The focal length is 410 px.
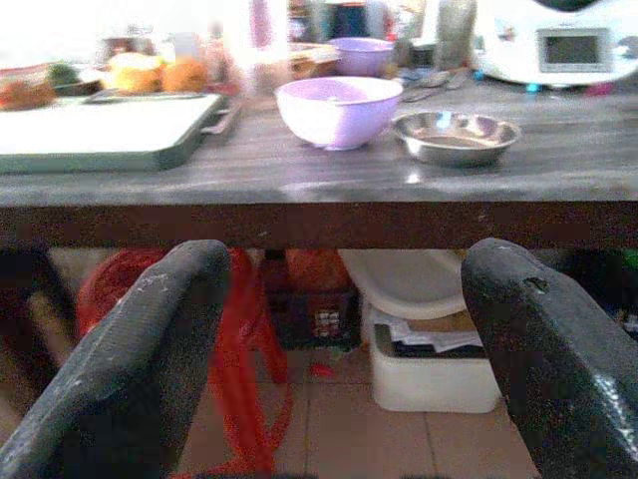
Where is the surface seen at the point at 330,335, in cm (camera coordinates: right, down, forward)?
(2.0, 22.4, 93.4)

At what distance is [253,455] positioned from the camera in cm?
67.1

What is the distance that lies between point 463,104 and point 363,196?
32.4 centimetres

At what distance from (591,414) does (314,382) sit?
0.988m

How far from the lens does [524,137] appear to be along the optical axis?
45.1cm

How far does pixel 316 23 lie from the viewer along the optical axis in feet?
2.876

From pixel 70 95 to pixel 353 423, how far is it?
2.807ft

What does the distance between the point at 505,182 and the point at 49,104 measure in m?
0.684

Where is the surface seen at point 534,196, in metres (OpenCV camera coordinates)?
(0.185, -0.037, 0.349)

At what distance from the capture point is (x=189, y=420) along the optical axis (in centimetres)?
7.6

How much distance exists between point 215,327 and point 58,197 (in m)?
0.348

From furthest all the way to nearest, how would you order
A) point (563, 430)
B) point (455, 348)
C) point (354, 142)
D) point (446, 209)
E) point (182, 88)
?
1. point (455, 348)
2. point (182, 88)
3. point (354, 142)
4. point (446, 209)
5. point (563, 430)

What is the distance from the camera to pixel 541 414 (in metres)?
0.068

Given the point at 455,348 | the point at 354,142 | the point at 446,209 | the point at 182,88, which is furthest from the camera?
the point at 455,348

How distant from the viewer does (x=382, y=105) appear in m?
0.411

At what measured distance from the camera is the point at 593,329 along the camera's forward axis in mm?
63

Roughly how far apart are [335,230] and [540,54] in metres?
0.613

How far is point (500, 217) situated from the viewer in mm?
353

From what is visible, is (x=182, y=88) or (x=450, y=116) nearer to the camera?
(x=450, y=116)

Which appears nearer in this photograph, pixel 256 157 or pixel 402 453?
pixel 256 157

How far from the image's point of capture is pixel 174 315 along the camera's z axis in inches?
2.64

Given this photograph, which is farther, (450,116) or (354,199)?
(450,116)

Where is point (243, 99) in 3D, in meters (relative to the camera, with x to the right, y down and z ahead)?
(-0.119, -0.212, 0.616)
